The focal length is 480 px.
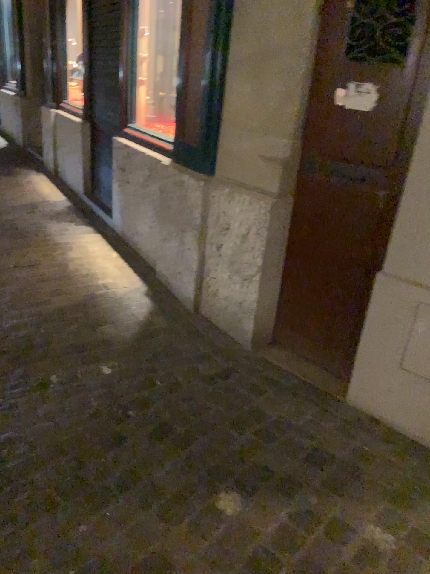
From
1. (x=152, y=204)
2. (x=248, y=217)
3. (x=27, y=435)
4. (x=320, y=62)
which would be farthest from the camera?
(x=152, y=204)

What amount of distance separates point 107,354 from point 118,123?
7.09 ft

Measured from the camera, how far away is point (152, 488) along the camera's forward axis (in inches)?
63.3

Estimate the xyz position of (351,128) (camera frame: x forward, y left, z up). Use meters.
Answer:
(1.96, -0.57, 0.63)

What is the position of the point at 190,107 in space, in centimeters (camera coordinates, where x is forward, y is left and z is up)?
(260, 13, 94)

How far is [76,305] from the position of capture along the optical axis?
2748 mm

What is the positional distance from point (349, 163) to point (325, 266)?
48 centimetres

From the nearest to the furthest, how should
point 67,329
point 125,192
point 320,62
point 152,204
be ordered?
point 320,62 < point 67,329 < point 152,204 < point 125,192

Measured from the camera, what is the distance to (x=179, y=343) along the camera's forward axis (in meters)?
2.47

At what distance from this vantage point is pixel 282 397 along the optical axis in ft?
6.94

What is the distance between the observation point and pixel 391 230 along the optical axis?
5.95 ft

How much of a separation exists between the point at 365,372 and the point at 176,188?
4.83 feet

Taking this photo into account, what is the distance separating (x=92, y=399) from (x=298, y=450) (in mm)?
866

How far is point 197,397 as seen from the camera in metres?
2.07

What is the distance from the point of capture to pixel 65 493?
1.56 m

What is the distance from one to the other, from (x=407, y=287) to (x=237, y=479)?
3.12 feet

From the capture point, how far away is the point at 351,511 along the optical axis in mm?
1581

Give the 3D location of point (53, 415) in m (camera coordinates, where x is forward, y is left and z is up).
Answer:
(1.89, 0.64, -0.53)

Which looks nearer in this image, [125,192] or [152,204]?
[152,204]

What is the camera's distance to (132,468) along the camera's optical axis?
168 cm

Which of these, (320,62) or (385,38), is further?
(320,62)

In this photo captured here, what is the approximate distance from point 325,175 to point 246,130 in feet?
1.53
